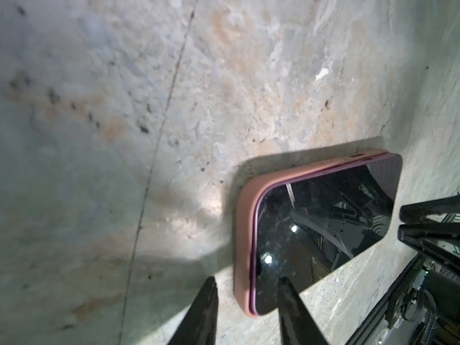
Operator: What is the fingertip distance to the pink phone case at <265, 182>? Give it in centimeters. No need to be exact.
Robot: About 5 cm.
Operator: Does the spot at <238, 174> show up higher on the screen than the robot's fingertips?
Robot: Yes.
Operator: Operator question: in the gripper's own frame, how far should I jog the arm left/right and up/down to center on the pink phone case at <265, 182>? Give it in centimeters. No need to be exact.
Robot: Right by 1 cm / up by 4 cm.
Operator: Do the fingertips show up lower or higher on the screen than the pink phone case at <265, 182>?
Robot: Lower.
